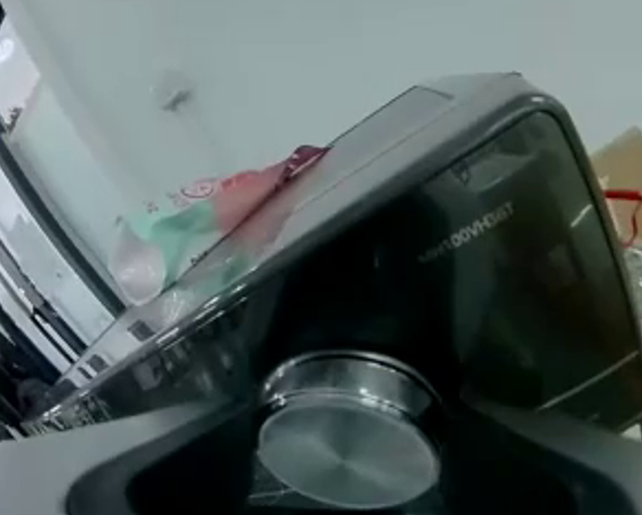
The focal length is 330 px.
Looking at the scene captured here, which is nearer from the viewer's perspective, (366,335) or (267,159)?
(366,335)

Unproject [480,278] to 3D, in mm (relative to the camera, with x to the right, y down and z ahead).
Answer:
(44, 6, 86)

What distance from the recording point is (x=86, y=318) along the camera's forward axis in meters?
1.878

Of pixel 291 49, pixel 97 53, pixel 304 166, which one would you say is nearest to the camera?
pixel 304 166

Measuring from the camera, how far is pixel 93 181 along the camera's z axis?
1.378 m

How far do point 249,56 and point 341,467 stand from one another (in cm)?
87.4

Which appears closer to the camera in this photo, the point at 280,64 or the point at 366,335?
the point at 366,335

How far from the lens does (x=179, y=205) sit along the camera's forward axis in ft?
0.925

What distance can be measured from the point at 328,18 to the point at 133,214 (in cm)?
66.7

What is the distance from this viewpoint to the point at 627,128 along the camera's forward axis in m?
0.609

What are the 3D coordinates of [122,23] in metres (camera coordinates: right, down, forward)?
(-0.577, -0.656, 0.747)

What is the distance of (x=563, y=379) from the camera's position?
0.093 m

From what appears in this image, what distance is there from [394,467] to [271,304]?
0.220 feet

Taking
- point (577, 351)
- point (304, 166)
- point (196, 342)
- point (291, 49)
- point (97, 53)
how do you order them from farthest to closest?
1. point (97, 53)
2. point (291, 49)
3. point (304, 166)
4. point (196, 342)
5. point (577, 351)

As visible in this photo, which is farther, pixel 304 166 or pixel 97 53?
pixel 97 53

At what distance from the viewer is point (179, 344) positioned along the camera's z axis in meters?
0.129

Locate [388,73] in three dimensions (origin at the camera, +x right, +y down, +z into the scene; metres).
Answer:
(0.152, -0.427, 0.696)

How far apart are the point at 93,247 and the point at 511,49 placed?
6.460 ft

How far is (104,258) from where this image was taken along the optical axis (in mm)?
1617

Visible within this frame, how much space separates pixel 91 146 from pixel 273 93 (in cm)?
64.8

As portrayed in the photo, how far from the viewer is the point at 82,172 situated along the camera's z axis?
1.373 metres

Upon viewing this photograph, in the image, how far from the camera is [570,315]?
84 millimetres

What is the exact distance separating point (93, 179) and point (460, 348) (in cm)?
173.3
